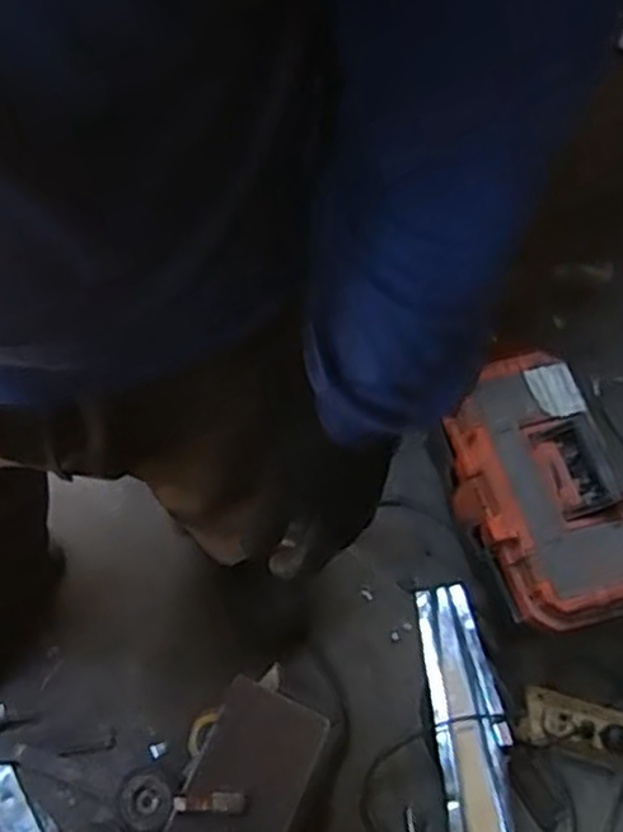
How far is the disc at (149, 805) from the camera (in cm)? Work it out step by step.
Opposite edges: (145, 770), (145, 831)
Physical span ≈ 8.7 cm
Span in pixels = 831 − 770 = 61 px
Focal length ≈ 850 px
Depth = focal length × physical span / span in pixels = 850 × 8.7 / 61 = 121.2 cm
